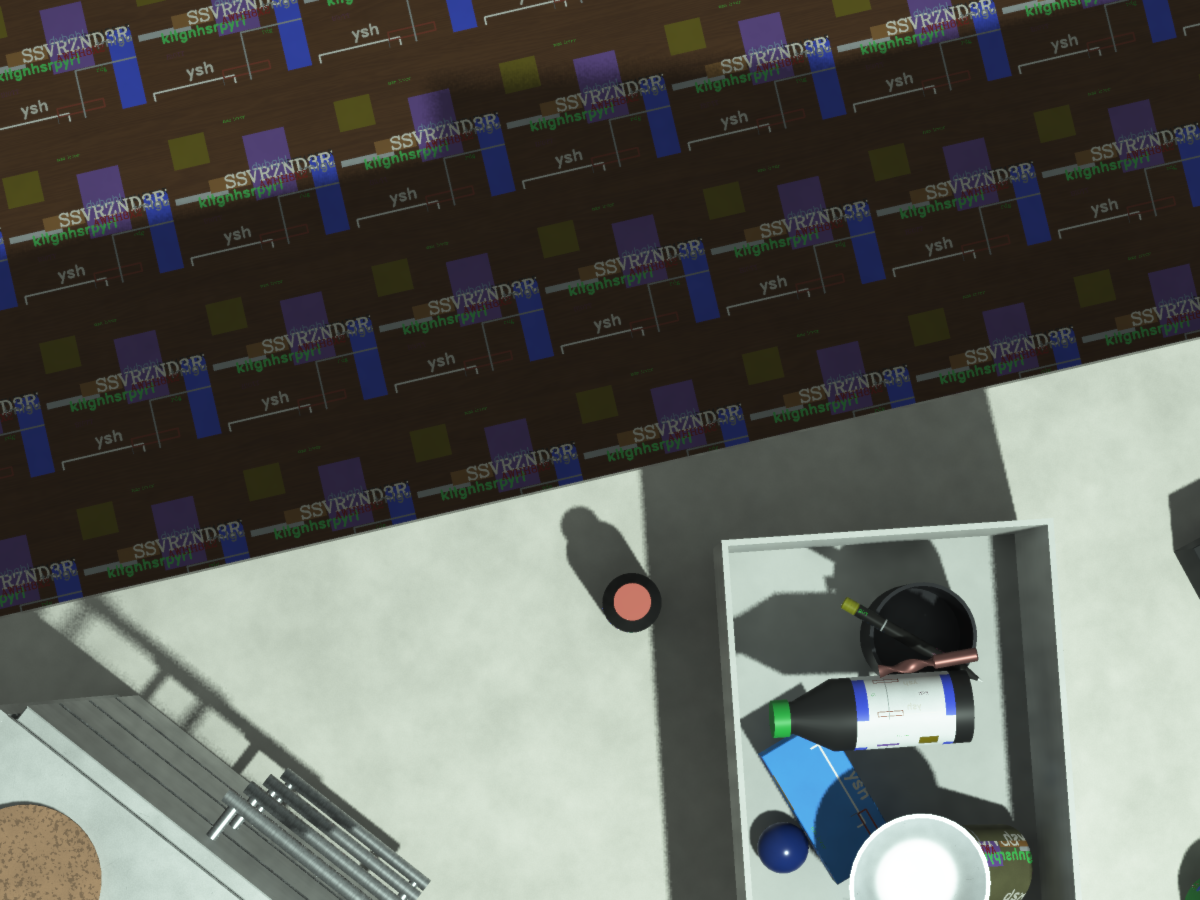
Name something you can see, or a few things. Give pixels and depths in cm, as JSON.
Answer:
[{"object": "bottle", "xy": [880, 711], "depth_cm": 269.4}, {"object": "ball", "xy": [783, 847], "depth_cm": 281.7}]

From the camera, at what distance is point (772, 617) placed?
287.1cm

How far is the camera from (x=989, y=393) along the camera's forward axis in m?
2.885

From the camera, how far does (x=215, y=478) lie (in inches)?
141.77

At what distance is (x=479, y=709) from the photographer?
2870 mm

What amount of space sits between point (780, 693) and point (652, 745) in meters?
0.117

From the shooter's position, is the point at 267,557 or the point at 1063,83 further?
the point at 1063,83

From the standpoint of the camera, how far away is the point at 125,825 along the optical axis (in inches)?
90.27

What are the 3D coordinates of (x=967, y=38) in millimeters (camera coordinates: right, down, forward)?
(392, -439, 3627)

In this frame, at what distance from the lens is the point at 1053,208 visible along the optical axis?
361.6cm

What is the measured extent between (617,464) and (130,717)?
1.023 metres

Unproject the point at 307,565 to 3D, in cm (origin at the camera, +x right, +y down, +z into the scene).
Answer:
(-24.8, 9.8, 287.8)

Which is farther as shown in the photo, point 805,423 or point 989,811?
point 805,423

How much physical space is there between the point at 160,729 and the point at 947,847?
640 mm

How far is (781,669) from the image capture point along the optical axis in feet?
9.411

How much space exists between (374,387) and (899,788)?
0.958 meters

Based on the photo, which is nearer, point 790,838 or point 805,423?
point 790,838

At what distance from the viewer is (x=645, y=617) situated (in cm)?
276.3
